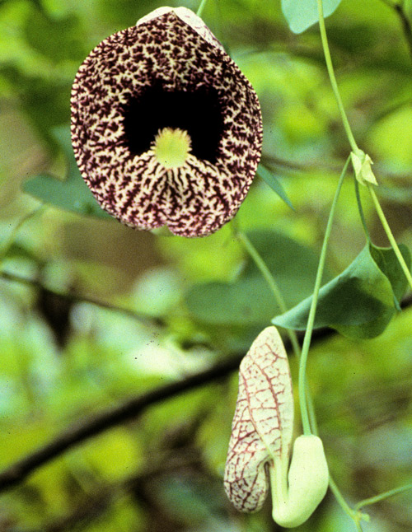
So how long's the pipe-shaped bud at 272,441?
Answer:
0.059 m
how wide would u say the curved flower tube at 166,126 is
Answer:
0.065 m
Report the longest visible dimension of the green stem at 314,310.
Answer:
0.083 m
